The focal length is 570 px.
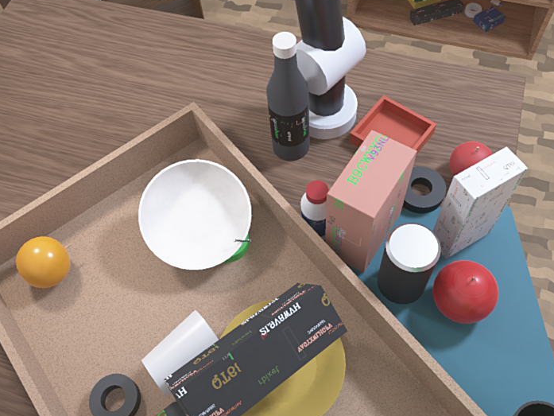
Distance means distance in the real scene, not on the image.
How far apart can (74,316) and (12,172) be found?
0.945 ft

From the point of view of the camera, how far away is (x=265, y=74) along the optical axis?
1007mm

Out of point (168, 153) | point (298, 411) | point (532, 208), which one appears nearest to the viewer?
point (298, 411)

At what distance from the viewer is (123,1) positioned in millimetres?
2060

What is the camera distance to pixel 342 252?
79.9cm

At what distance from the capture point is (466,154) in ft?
2.74

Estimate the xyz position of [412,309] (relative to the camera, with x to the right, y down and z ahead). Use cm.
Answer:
(18.5, 13.8, 78.4)

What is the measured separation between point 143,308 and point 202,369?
21.8 cm

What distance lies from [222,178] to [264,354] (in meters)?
0.29

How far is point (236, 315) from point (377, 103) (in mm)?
411

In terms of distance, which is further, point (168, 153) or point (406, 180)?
point (168, 153)

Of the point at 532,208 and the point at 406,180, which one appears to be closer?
the point at 406,180

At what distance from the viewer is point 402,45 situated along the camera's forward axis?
2091mm

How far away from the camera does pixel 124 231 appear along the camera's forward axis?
0.87 metres

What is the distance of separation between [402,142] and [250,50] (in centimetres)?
33.0

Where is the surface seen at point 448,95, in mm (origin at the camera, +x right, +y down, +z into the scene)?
(288, -190, 961)

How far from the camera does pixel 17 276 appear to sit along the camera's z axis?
84.0 cm

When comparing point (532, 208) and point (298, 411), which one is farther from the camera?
point (532, 208)

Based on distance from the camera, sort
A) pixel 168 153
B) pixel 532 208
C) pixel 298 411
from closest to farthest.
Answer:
pixel 298 411 → pixel 168 153 → pixel 532 208

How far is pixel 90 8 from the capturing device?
111.6 centimetres

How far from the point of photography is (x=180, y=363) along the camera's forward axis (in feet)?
2.21

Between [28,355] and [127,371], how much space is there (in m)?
0.13

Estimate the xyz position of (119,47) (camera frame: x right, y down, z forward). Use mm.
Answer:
(-291, -297, 1060)
